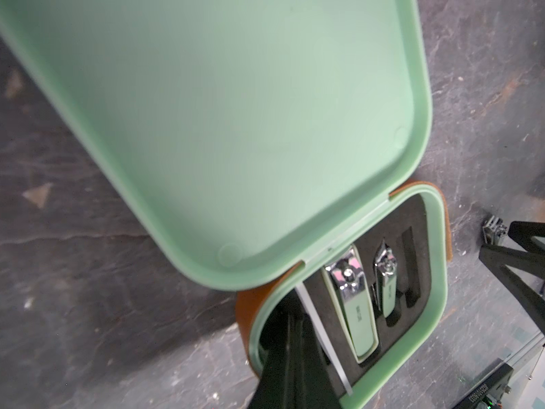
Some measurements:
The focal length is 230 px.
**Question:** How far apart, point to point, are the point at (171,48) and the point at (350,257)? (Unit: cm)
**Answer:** 9.1 cm

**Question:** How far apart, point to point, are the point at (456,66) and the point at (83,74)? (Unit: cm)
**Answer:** 15.2 cm

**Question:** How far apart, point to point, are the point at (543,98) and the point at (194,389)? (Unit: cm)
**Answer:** 28.2 cm

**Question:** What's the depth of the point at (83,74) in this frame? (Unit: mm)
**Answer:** 59 mm

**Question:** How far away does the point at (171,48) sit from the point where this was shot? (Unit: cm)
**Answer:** 6.2 cm

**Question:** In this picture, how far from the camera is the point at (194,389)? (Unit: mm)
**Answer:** 102 mm

